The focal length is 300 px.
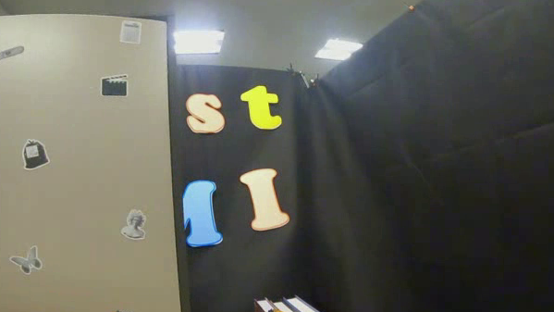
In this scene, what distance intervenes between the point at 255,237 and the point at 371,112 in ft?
2.450

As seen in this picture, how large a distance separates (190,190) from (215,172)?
0.464ft

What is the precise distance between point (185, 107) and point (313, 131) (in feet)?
2.058

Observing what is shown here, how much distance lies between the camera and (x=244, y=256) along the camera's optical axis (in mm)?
1133

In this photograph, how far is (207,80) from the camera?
1452 millimetres

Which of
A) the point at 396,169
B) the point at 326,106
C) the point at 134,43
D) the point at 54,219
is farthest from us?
the point at 326,106

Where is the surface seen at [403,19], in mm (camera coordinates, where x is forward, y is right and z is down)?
(966, 527, -586)

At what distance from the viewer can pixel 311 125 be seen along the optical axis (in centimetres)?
148.5

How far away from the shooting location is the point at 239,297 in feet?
3.464

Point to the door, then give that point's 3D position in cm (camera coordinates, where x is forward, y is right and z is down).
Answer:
(68, 194), at (44.2, -37.5, 7.6)

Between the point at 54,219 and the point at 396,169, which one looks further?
the point at 396,169

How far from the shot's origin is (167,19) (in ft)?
2.101

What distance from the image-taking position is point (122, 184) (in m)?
0.500

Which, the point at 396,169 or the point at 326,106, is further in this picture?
the point at 326,106

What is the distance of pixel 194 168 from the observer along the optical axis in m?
1.222

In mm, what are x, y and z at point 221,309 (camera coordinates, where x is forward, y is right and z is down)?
(1015, -185, 683)

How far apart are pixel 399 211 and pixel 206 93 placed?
3.445ft

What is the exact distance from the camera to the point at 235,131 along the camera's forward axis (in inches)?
54.08
